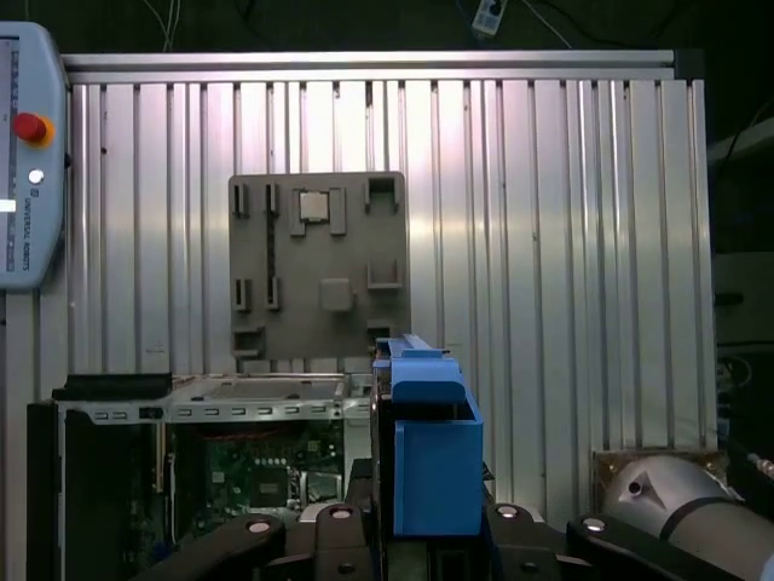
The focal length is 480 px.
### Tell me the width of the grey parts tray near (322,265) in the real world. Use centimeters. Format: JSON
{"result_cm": 20.9}

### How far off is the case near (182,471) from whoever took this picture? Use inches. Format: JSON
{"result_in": 19.2}

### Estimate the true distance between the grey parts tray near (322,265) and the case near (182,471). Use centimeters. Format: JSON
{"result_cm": 26.5}

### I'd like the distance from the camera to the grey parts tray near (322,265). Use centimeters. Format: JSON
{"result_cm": 56.5}

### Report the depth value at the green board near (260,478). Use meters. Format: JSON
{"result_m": 0.546}

